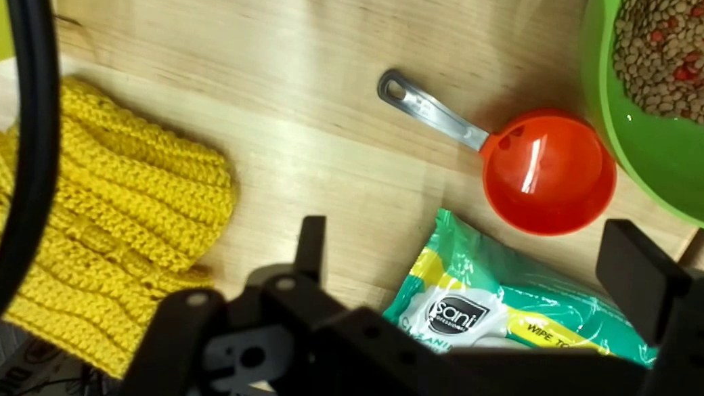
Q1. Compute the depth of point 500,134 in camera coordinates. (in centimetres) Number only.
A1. 28.2

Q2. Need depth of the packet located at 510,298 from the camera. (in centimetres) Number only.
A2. 30.5

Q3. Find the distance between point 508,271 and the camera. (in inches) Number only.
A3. 12.4

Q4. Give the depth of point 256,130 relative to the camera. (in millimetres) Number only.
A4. 331

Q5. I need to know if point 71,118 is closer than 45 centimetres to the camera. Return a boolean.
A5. true

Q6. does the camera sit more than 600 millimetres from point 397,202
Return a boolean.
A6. false

